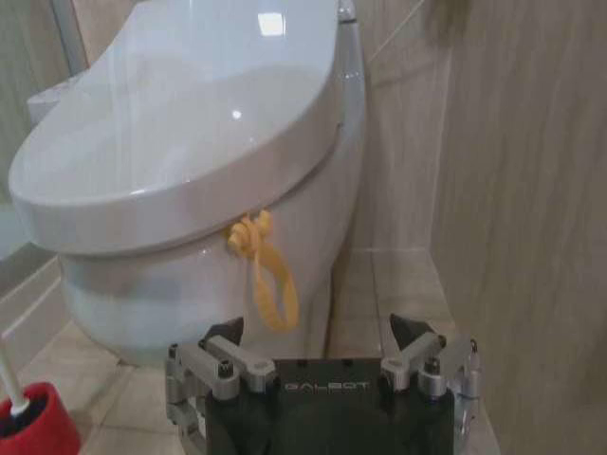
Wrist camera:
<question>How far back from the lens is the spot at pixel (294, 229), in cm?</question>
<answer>About 32cm</answer>
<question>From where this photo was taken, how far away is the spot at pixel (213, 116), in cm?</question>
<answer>About 32cm</answer>
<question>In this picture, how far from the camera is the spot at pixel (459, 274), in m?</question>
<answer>About 0.73m</answer>
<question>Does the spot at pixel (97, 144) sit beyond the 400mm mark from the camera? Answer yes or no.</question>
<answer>No</answer>
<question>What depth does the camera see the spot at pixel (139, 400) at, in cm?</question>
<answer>About 66cm</answer>
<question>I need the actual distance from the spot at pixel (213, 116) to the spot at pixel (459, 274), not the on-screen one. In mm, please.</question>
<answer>About 644mm</answer>
